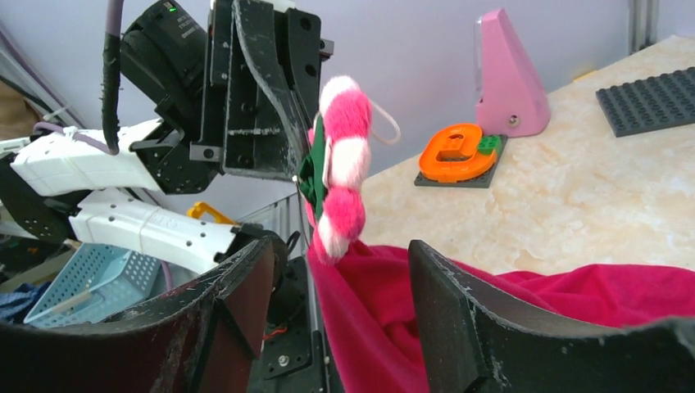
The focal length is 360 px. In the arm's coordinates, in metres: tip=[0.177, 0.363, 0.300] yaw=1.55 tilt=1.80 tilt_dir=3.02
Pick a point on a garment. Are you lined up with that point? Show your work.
Garment: at (609, 295)
Going straight down, the gripper lands at: (338, 247)
Error right in the picture ≈ 0.169 m
Error up in the picture ≈ 0.107 m, ignoring height (the point only appears below the landing spot because of the viewpoint)
Picture right, in the arm's axes = (cos(yaw), sin(yaw)) = (cos(1.55), sin(1.55)) = (0.021, 1.000)
Picture up, in the arm's axes = (-sin(yaw), cos(yaw)) = (-1.000, 0.021)
Move = error right × picture right + error up × picture up = 0.169 × (0.021, 1.000) + 0.107 × (-1.000, 0.021) = (-0.103, 0.171) m
Target = tip + move = (0.177, 0.363) + (-0.103, 0.171) = (0.074, 0.534) m
Distance to move = √((-0.103)² + 0.171²) = 0.200 m
Lined up (within 0.02 m)? 0.200 ≥ 0.02, so no
